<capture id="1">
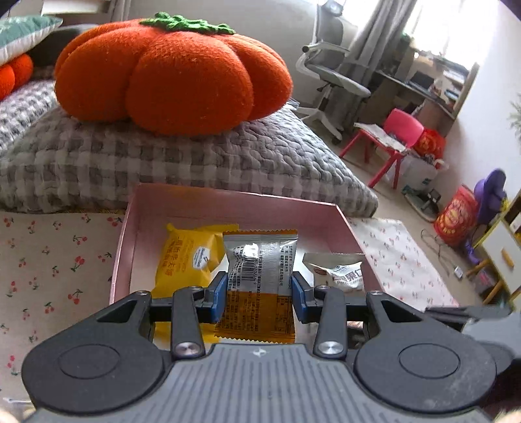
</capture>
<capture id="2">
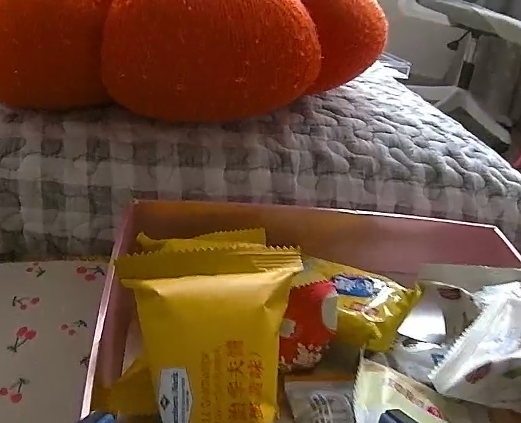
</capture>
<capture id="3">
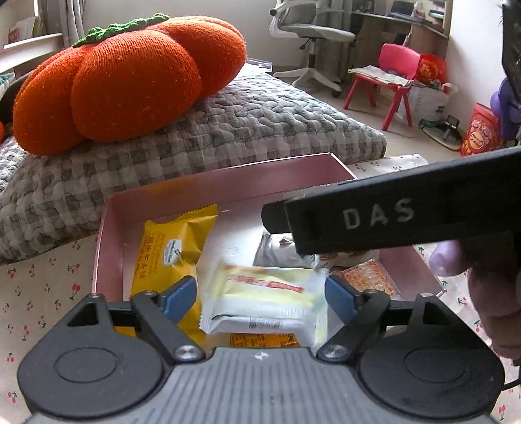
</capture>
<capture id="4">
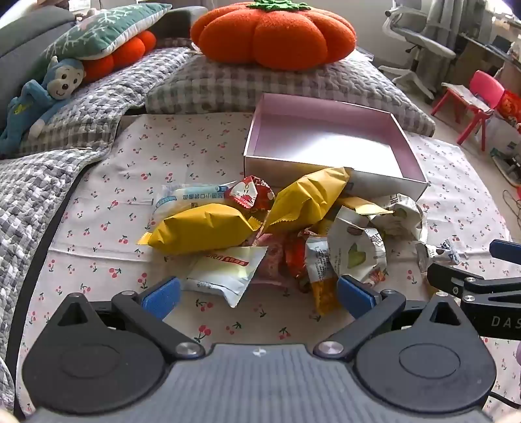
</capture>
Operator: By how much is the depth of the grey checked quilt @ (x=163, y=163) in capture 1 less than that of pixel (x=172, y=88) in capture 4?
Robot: 5.8 inches.
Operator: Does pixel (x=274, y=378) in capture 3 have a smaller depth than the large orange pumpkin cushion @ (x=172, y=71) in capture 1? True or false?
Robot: True.
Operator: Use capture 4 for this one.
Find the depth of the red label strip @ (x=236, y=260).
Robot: 8.9 inches.
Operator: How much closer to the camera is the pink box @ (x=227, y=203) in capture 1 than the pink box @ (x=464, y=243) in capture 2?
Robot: 2.3 inches.
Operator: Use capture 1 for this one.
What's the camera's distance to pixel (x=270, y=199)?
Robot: 11.2 inches.
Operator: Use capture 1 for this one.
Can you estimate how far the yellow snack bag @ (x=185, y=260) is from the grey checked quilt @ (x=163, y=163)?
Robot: 5.2 inches.
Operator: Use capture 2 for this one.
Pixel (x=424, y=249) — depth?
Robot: 13.0 inches.
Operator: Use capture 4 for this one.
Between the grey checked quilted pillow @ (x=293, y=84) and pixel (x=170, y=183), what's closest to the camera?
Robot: Pixel (x=170, y=183).
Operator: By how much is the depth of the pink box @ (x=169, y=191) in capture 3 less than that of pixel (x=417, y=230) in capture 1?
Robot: 37.0 inches.
